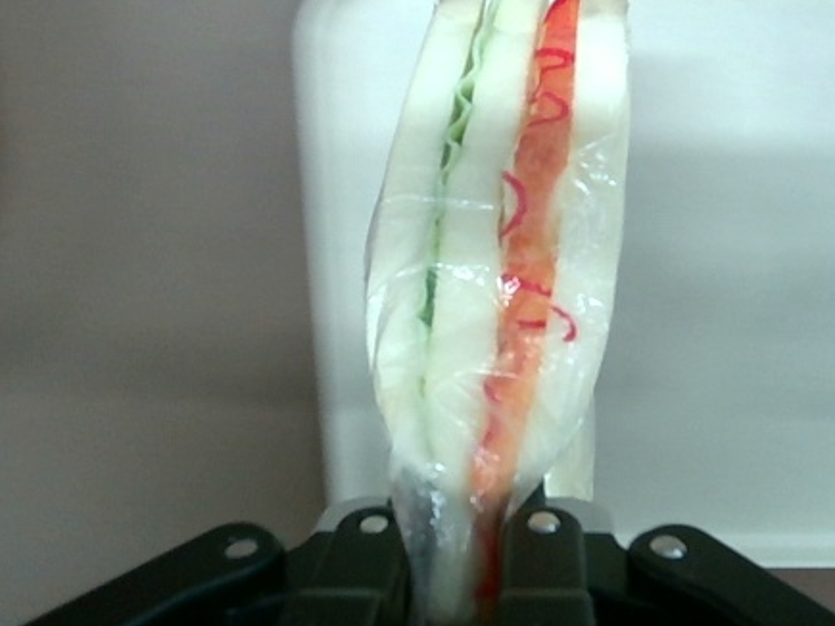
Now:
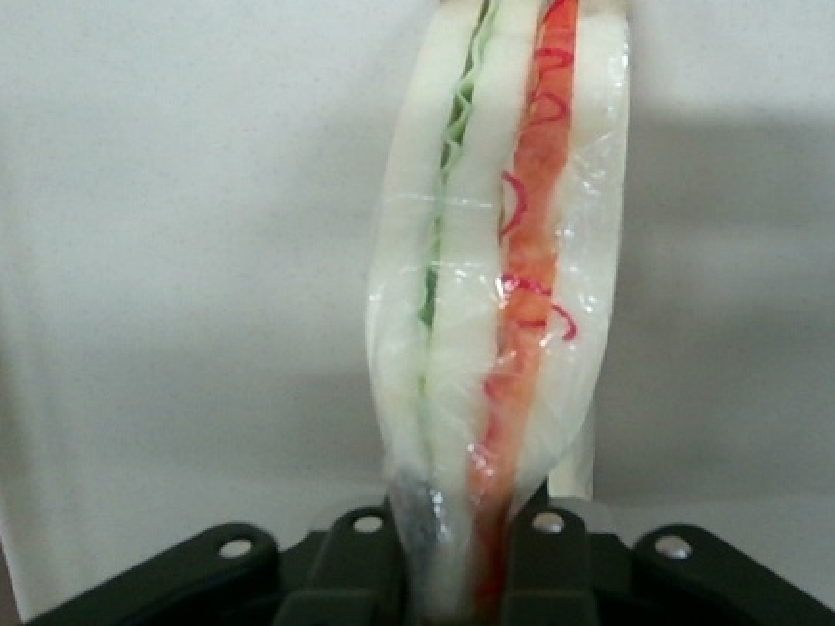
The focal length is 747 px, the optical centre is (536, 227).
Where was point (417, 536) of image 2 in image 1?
on the gripper
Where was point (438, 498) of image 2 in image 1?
moved
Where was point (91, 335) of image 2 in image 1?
hidden
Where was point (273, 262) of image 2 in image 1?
hidden
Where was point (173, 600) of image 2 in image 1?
on the gripper
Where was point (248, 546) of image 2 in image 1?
on the gripper
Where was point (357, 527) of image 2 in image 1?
on the gripper
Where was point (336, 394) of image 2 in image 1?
hidden
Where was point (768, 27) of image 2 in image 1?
out of view
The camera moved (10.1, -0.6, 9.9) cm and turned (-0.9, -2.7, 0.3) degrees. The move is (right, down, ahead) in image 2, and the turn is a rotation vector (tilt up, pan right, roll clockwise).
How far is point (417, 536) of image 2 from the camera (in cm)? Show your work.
Same point in image 1: it moves with the camera, so can't triangulate
Depth: about 12.0 cm
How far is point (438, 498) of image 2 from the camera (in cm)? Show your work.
Same point in image 1: it moved, so can't triangulate
Depth: about 12.5 cm
